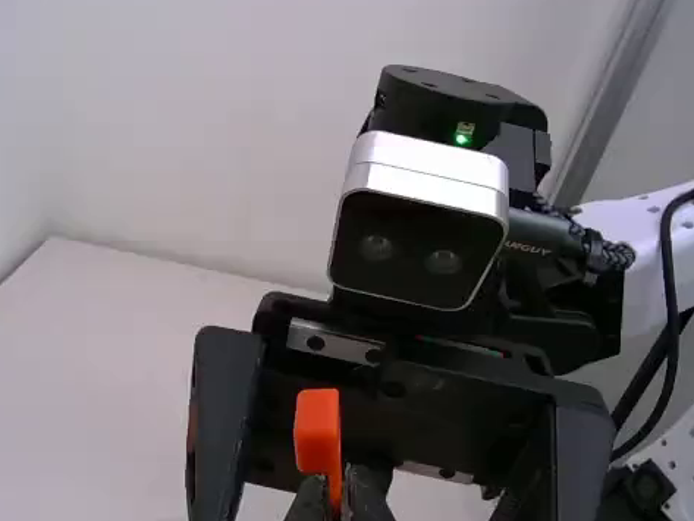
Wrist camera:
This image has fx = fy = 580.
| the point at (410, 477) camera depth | 64.6 cm |
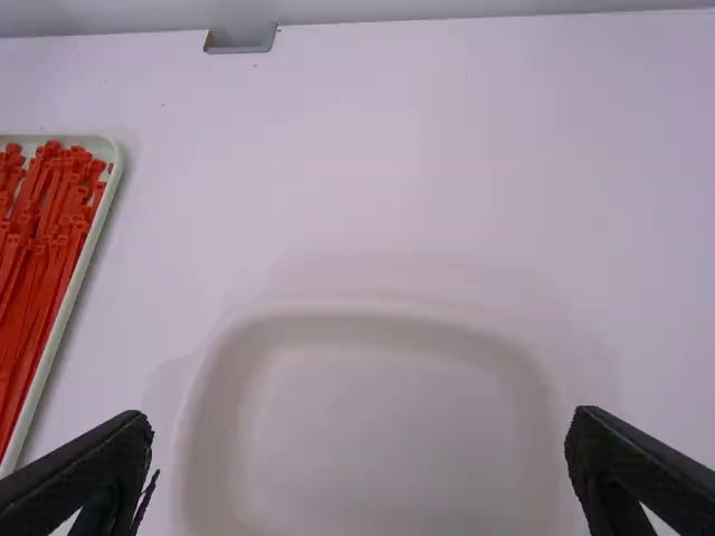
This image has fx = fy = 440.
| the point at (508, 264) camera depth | 27.0 cm |
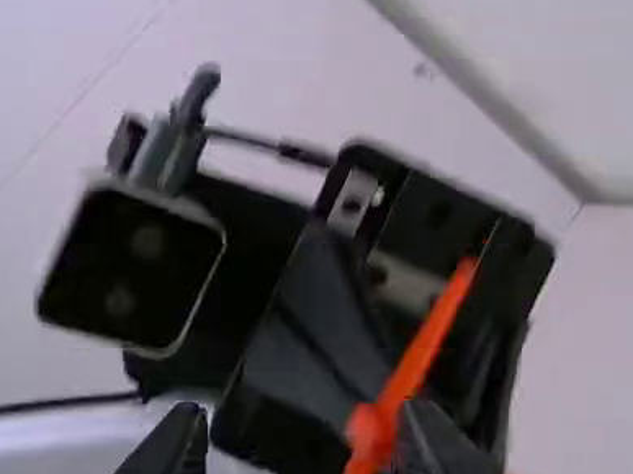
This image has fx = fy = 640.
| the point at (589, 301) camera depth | 74.4 cm |
